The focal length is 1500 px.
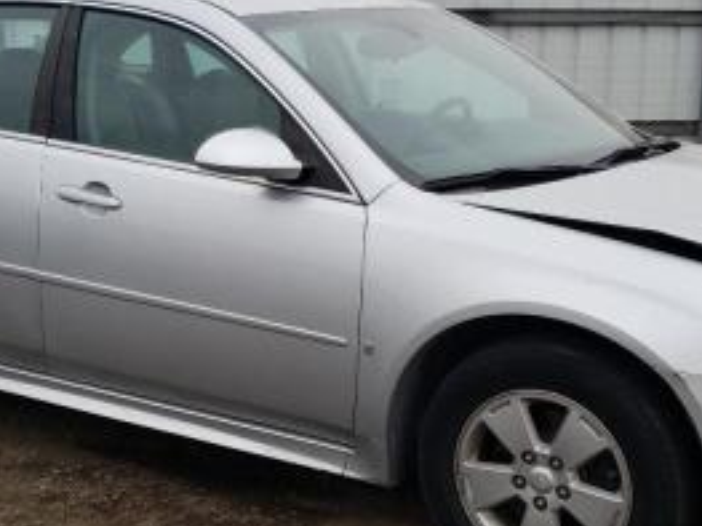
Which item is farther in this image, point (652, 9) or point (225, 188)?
point (652, 9)

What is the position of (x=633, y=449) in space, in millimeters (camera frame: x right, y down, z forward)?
(656, 433, 3464)

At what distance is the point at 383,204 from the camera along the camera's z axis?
3880 millimetres

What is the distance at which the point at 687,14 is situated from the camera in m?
12.9

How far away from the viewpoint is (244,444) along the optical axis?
13.8 feet

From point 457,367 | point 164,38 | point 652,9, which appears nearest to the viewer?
point 457,367

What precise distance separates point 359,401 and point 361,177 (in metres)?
0.59

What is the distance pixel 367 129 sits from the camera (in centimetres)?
410

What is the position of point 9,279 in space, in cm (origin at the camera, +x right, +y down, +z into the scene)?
(-104, 5, 457)

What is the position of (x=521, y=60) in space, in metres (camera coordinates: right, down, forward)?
(0.58, -0.69, 5.09)

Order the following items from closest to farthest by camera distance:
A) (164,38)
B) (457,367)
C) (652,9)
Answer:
(457,367), (164,38), (652,9)

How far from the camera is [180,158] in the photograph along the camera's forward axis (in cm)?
428

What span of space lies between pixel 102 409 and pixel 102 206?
2.07 feet

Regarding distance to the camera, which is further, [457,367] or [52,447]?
[52,447]

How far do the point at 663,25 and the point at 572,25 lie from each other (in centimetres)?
80

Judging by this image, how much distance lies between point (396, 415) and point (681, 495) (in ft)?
2.59

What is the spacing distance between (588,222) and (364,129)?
73cm

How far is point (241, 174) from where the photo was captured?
4022 millimetres

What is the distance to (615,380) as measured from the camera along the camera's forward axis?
3486mm

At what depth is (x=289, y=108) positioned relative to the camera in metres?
4.11

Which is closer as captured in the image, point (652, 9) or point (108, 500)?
point (108, 500)

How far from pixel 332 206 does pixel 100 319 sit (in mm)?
873

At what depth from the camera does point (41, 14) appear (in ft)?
15.5
